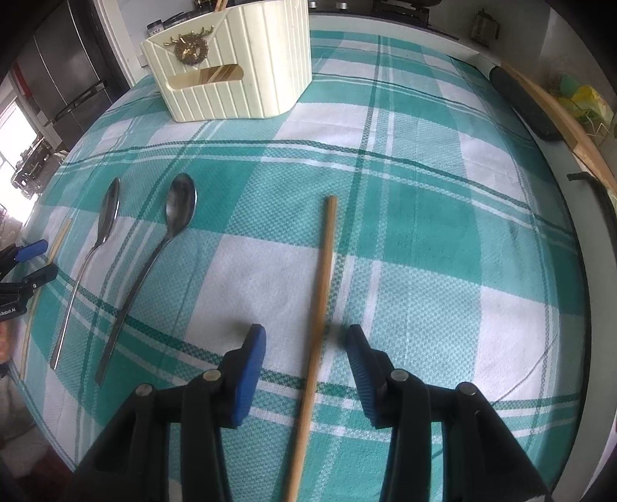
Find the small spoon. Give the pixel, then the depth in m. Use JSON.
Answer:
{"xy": [181, 204], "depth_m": 0.150}

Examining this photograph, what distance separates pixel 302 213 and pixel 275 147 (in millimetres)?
76

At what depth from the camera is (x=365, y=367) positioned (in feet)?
0.25

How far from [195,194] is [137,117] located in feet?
0.96

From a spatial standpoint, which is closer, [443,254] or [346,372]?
[346,372]

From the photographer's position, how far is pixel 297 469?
96 mm

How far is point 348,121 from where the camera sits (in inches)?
7.67

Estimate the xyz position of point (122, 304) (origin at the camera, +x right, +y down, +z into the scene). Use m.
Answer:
(-0.137, 0.028, 0.138)

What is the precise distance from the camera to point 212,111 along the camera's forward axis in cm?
20.2

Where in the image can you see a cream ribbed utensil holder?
(239, 65)

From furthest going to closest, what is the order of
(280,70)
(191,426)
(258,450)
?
(280,70) > (258,450) > (191,426)

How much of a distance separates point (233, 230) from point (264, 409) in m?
0.11

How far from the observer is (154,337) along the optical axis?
0.13 m

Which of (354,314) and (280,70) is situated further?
(280,70)

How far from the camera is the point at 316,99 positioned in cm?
21.6

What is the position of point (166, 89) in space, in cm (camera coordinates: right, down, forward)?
(-15.3, -19.6, 17.2)

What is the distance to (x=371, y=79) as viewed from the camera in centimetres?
23.6

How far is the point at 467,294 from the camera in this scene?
0.416 feet

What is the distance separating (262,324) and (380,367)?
0.07m
